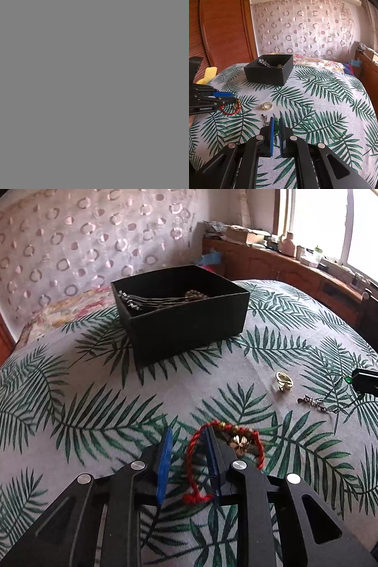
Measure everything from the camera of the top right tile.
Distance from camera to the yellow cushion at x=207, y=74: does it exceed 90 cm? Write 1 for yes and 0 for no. 0
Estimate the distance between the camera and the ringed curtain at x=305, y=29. 152.4 cm
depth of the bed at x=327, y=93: 22.1 cm
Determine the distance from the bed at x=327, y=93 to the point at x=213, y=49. 109.0 cm
